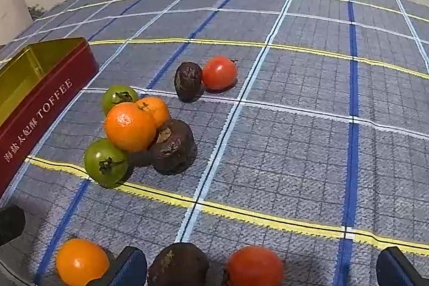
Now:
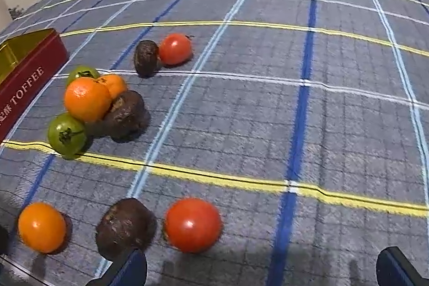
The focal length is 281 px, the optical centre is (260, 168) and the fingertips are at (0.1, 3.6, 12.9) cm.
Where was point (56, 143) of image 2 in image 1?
[95, 171]
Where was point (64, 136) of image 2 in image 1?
[104, 166]
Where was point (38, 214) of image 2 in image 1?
[79, 251]
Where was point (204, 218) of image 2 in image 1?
[267, 267]
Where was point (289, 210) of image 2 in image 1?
[346, 256]
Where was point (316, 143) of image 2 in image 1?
[369, 187]
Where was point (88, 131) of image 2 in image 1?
[129, 160]
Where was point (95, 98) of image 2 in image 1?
[140, 127]
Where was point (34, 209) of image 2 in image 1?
[74, 246]
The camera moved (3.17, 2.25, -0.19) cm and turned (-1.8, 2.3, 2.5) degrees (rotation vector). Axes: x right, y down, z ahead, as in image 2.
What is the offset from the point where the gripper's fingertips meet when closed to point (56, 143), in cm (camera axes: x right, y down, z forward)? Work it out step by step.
Match in image 1: (95, 171)
Lens distortion: too large to triangulate
Depth by eye ~ 17.8 cm
Right of the camera ~ -16.0 cm
Down from the camera ~ -2.0 cm
From the fingertips = (right, down, depth) - fingertips = (-16.0, -2.0, 17.8) - (0.1, 3.6, 12.9) = (-16.1, -5.6, 4.9) cm
If I closed now, would that point be between the fingertips? no
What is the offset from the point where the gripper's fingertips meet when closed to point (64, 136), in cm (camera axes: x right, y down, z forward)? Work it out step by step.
Match in image 1: (104, 166)
Lens distortion: too large to triangulate
Depth by eye ~ 17.8 cm
Right of the camera ~ -15.2 cm
Down from the camera ~ -2.5 cm
From the fingertips = (right, down, depth) - fingertips = (-15.2, -2.5, 17.8) - (0.1, 3.6, 12.9) = (-15.3, -6.1, 4.9) cm
If I closed now, would that point be between the fingertips? no
